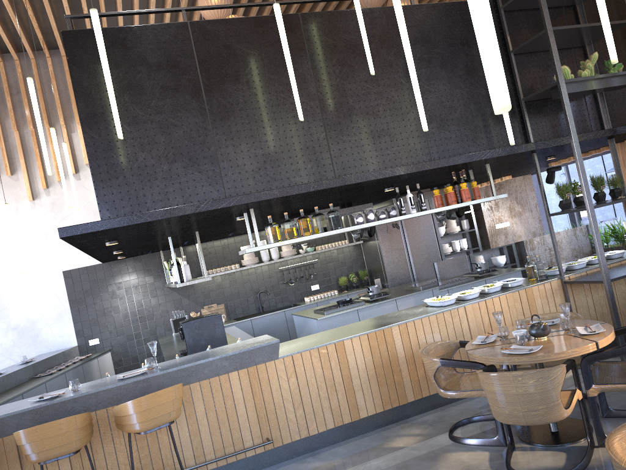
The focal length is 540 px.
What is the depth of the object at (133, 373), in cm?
450.8
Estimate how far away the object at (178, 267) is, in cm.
653.8
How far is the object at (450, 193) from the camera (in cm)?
608.2
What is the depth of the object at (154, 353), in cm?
461.2
